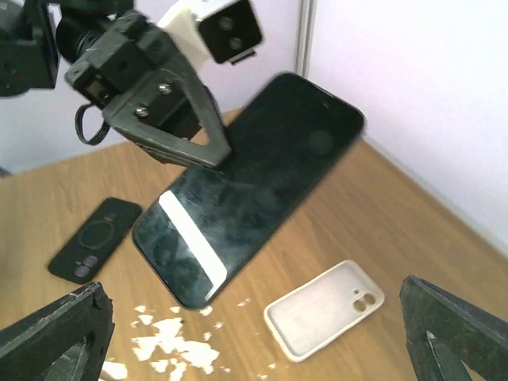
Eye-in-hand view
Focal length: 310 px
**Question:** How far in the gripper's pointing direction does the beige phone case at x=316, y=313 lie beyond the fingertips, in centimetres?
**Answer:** 21.9 cm

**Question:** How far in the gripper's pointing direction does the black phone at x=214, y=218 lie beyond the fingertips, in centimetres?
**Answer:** 8.0 cm

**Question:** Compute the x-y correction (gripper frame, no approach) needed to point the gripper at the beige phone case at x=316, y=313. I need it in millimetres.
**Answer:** 79 mm to the right, 247 mm down

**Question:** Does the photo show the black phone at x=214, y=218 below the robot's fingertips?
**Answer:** no

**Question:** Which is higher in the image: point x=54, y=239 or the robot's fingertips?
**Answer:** point x=54, y=239

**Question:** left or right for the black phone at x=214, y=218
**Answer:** left

